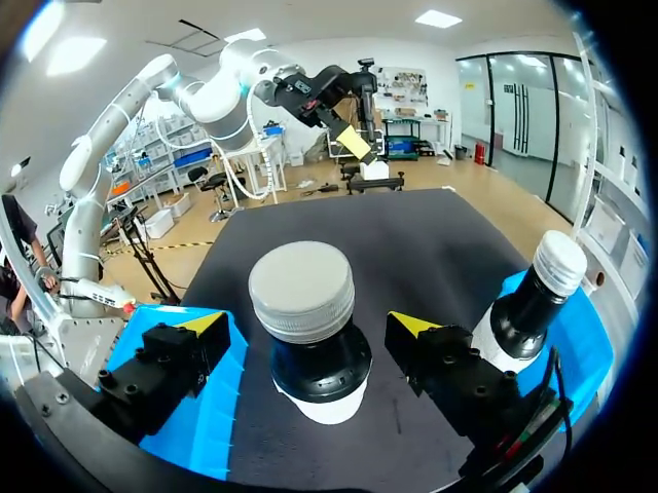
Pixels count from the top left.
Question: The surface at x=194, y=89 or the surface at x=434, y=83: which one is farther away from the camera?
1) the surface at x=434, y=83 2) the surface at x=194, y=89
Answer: 1

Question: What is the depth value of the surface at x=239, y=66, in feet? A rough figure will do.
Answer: 1 ft

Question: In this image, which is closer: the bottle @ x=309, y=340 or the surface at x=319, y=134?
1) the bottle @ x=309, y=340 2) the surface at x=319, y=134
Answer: 1

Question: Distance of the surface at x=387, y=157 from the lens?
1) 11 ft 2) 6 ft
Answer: 1

